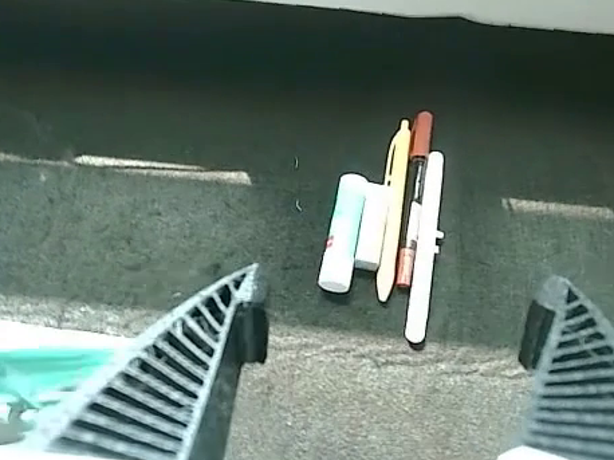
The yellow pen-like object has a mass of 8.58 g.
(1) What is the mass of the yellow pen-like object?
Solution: Its mass is 8.58 g.
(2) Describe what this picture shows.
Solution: Several slim stationery-like items lie side by side on a dark surface, with two ribbed gripper fingers in the foreground.
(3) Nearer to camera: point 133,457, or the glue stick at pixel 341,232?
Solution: Point 133,457.
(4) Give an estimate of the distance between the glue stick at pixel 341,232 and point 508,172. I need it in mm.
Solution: 138 millimeters.
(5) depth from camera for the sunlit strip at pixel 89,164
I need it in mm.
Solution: 452 millimeters.
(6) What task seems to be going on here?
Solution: Picking up or arranging small items
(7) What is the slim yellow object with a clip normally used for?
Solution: It is normally used for writing.
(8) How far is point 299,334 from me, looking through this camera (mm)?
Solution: 396 millimeters.
